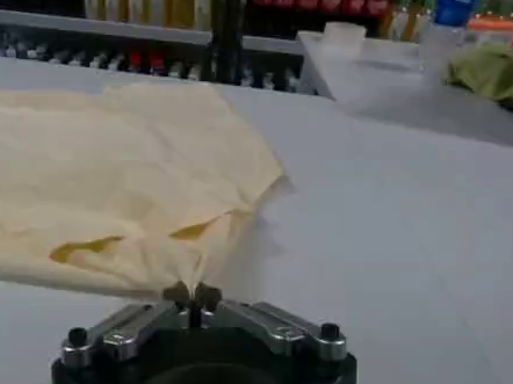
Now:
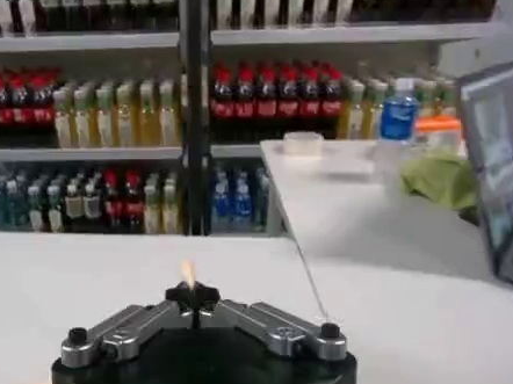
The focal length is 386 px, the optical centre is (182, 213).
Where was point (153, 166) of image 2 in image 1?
[178, 55]
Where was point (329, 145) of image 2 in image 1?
[369, 42]
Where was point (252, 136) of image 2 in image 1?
[288, 30]
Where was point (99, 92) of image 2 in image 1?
out of view
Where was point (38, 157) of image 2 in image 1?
[61, 25]
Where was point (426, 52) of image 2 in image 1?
out of view
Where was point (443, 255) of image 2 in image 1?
[479, 129]
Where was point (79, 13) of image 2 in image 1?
out of view
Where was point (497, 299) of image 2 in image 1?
out of view
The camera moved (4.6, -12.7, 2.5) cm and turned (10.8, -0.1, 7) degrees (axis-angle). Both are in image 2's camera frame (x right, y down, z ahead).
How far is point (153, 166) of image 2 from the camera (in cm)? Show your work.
Same point in image 1: (178, 55)
Lens distortion: small
Without the rotation = (178, 55) rotated by (-10.8, 0.1, -7) degrees = (165, 136)
Disparity in y = 136 - 166 = -30 px
Pixels from centre = 136 - 213 = -77 px
Depth = (focal length × move down - pixels from centre × move ahead) / disparity = (386 × (-12.7) - (-77) × 2.5) / (-30) = (-4902.2 - (-192.5)) / (-30) = -4709.7 / (-30) = 157.0 cm
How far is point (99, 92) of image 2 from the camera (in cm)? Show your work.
Same point in image 1: out of view, so can't triangulate
Estimated depth ≈ 129.3 cm
